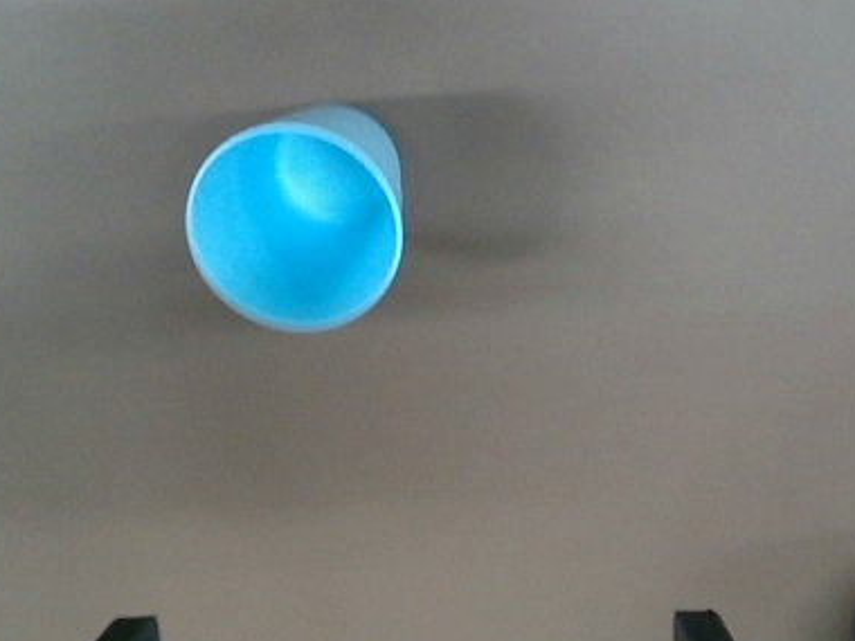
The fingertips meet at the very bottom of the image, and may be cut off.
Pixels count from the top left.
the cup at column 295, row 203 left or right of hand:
left
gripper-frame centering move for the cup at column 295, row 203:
left: 2.7 inches, up: 3.1 inches
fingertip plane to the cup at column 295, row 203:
9.4 inches
